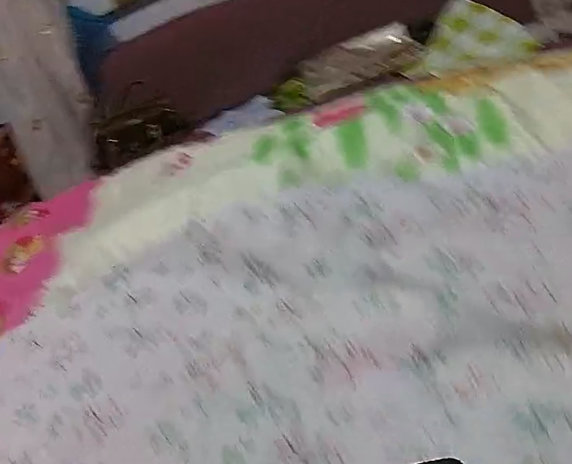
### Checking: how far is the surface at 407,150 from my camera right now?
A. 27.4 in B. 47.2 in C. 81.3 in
A

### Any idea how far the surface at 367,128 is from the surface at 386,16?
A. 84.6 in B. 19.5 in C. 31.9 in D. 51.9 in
D

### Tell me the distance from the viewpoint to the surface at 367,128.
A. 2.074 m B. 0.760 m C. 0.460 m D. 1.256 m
B

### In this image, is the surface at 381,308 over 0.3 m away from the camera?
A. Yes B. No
A

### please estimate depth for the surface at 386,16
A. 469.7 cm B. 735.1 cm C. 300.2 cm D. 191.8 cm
D

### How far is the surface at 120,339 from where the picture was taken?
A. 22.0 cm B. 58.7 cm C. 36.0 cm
B

